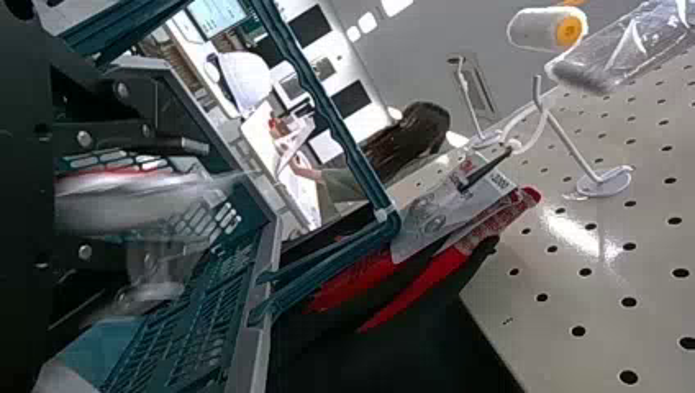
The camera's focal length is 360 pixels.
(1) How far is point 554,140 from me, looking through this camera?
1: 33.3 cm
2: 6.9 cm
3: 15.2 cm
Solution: 1
